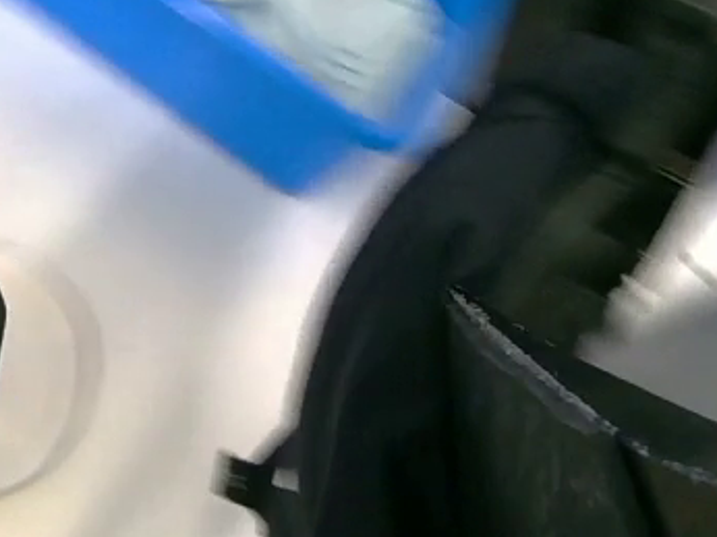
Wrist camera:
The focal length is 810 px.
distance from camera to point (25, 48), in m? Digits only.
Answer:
0.549
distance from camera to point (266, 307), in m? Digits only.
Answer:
0.558
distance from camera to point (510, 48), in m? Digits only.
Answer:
0.216
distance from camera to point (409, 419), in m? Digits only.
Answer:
0.143
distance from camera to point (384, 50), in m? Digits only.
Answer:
0.688
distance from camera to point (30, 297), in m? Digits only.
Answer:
0.474
